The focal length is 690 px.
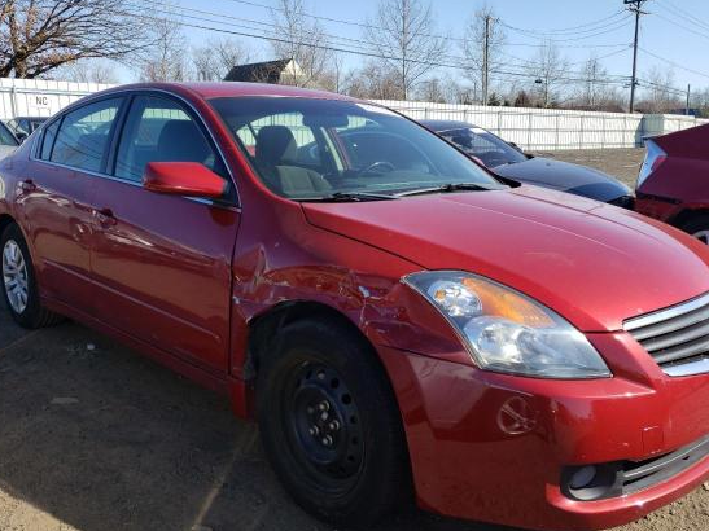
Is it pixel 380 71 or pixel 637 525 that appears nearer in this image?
pixel 637 525

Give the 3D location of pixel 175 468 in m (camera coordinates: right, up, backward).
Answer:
(-0.79, -0.90, -3.07)

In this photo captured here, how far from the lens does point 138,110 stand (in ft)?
12.2

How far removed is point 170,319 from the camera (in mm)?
3217

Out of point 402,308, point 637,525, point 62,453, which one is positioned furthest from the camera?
point 62,453

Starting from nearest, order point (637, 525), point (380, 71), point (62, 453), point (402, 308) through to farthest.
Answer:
point (402, 308), point (637, 525), point (62, 453), point (380, 71)

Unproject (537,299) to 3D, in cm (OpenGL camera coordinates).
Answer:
(58, -11, -215)

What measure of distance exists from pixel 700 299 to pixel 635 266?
251 mm

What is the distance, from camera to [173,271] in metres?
3.15

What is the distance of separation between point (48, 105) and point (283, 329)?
20.3 m

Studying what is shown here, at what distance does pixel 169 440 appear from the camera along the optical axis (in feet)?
10.9

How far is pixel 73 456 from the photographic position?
125 inches

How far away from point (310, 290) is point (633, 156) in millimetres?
29874

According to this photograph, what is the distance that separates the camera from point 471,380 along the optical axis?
206 centimetres

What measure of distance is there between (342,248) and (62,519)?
4.99 ft

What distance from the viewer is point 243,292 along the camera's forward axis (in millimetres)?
2789

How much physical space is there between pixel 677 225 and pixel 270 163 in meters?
4.06

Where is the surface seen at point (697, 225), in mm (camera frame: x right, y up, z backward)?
(2853, 329, -5610)

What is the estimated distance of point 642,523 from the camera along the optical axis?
2.63 meters

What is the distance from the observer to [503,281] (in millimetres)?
2209

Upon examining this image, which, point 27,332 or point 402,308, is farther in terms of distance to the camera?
point 27,332

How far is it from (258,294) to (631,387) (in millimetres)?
1408

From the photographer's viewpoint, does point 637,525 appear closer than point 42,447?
Yes
